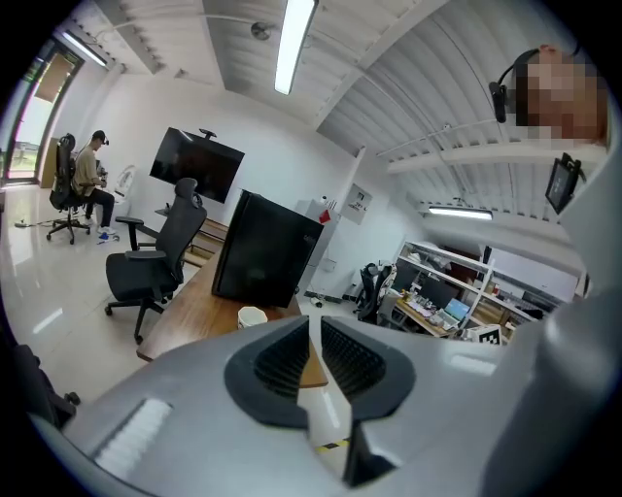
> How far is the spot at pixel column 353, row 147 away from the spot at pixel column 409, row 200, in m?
Around 1.83m.
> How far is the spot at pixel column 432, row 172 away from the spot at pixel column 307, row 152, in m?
Around 2.15m.
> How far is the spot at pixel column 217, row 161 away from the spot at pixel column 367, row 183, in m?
Around 2.32m.
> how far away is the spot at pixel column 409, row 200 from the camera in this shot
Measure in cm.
Around 300cm.
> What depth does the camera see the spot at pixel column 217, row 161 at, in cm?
Around 147cm.
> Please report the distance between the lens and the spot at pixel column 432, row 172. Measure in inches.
Around 76in.
